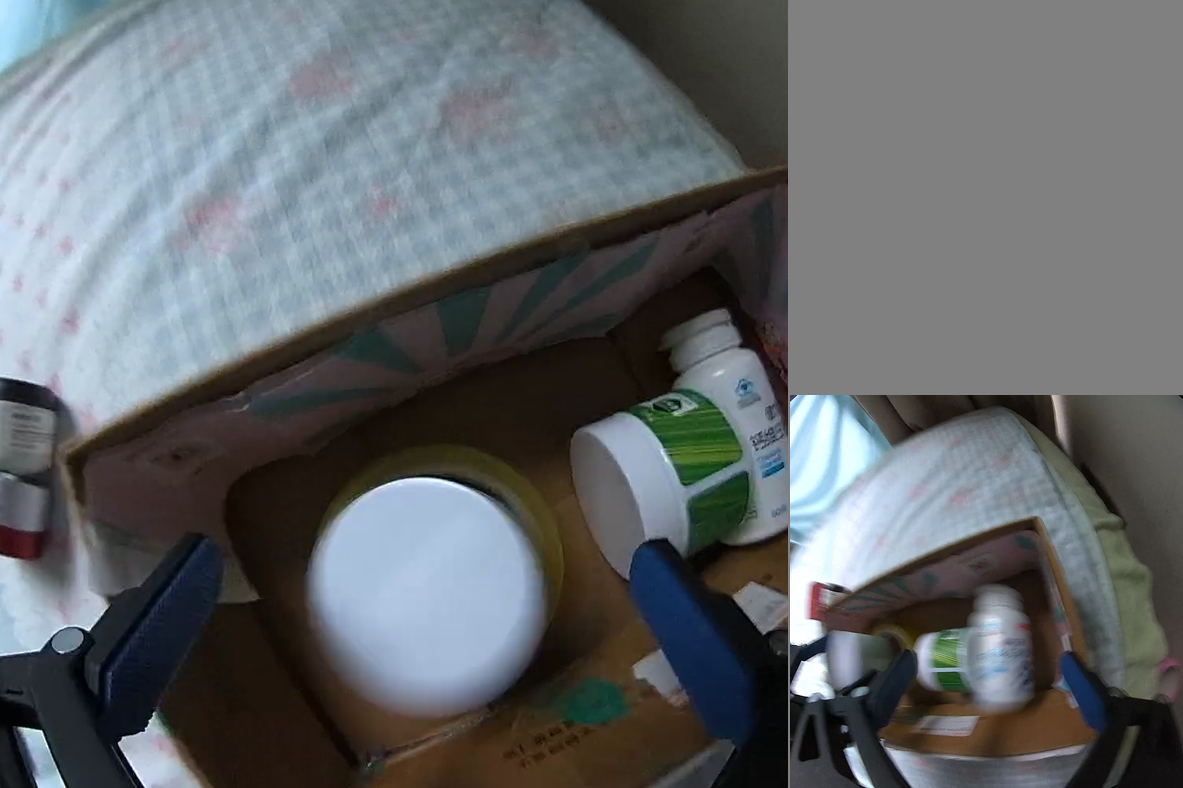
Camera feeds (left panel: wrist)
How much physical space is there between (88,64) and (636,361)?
50.4 centimetres

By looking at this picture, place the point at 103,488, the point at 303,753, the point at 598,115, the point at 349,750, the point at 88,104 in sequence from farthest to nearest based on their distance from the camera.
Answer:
the point at 88,104 > the point at 598,115 > the point at 349,750 > the point at 303,753 > the point at 103,488

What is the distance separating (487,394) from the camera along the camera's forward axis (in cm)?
21.9

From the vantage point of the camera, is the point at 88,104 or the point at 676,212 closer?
the point at 676,212

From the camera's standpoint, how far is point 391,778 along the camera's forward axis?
0.158m

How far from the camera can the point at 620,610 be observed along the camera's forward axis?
19.6cm

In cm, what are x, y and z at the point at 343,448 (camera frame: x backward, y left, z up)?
(-21.7, 2.3, -2.4)

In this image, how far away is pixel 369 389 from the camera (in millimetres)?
183

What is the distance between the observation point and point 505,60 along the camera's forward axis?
277 mm

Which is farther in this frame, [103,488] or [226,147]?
[226,147]

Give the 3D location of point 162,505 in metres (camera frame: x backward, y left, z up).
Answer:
(-0.165, 0.087, -0.041)

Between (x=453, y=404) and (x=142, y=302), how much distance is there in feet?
0.592

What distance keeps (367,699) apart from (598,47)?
0.444m

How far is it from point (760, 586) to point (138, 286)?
346 millimetres

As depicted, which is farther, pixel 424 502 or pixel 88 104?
pixel 88 104

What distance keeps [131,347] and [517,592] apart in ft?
0.746

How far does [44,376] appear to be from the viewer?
0.242 meters

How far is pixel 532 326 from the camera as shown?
0.187m

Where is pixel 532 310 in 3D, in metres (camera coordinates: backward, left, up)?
(-0.172, -0.051, 0.031)

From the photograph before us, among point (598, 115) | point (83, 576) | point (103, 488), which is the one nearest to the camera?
point (103, 488)

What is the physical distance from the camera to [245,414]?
0.509ft

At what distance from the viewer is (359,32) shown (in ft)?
0.945

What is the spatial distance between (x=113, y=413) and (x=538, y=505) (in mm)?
219
